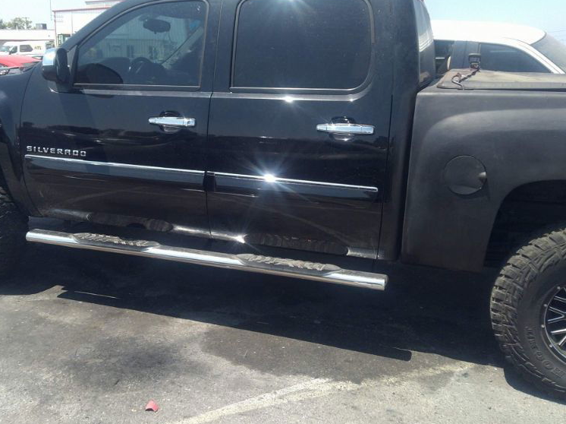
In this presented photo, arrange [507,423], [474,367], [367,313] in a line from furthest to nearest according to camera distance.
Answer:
[367,313] → [474,367] → [507,423]

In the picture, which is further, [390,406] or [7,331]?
[7,331]

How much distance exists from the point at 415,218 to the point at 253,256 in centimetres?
101

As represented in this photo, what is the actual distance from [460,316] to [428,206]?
1.31 meters

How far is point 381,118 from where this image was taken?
318 cm

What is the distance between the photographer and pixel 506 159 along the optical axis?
2.97m

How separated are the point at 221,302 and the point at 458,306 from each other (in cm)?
170

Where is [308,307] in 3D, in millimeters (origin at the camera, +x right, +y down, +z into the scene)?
(176, 665, 4170)

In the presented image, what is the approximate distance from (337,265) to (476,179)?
3.26ft

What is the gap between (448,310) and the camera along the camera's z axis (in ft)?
13.9

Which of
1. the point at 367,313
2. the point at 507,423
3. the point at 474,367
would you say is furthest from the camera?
the point at 367,313

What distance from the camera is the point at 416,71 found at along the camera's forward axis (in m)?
3.19

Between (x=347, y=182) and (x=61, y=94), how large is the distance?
199 centimetres

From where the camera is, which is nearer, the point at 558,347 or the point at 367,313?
the point at 558,347

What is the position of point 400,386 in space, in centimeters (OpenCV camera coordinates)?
(63, 94, 325)

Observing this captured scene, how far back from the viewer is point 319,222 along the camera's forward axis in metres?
3.43

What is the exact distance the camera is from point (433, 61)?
3922mm

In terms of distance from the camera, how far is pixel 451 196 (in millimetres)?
3112

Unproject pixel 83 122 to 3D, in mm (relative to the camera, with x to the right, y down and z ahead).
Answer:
(-1293, -578, 3728)

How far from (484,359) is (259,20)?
95.1 inches

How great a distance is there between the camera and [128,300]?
13.8 ft

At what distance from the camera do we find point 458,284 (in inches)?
186
